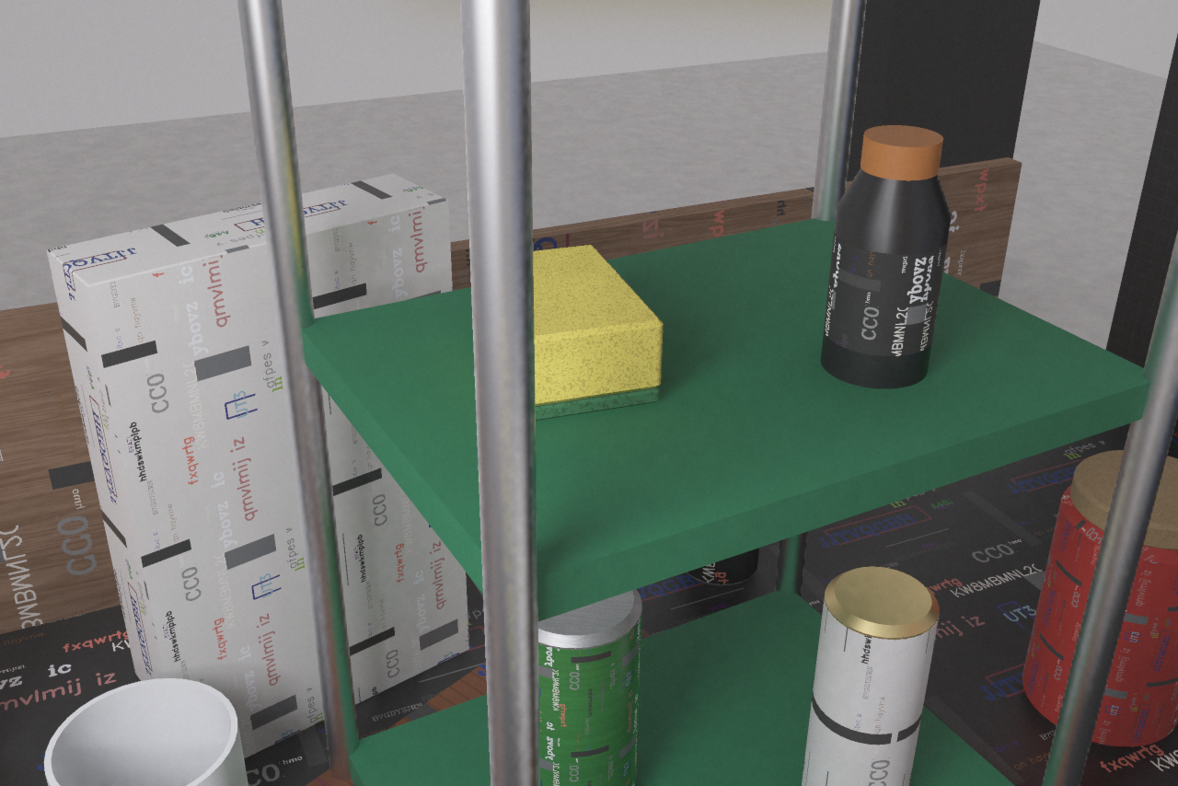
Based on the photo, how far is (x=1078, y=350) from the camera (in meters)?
0.539

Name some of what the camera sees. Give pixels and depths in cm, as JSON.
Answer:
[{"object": "box", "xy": [227, 456], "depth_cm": 61.1}, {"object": "sponge", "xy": [591, 337], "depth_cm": 47.0}]

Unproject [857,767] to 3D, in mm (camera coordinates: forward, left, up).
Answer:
(598, -130, -181)

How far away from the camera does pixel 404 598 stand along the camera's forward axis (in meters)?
0.724

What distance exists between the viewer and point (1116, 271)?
344.7 cm

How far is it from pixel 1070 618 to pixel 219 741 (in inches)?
18.11

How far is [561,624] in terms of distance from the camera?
57.9 centimetres

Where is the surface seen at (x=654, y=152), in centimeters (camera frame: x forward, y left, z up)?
(440.1, -23.4, 85.6)

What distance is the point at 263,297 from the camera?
59.1 cm

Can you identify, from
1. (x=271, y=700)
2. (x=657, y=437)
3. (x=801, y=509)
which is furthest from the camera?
(x=271, y=700)

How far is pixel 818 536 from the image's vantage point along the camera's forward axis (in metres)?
0.890

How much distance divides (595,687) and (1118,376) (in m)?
0.271

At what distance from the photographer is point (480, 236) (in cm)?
32.4

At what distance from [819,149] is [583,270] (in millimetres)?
210

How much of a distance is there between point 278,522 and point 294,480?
2.4cm

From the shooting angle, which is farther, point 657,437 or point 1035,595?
point 1035,595

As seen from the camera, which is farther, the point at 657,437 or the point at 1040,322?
the point at 1040,322

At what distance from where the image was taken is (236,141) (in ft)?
14.687
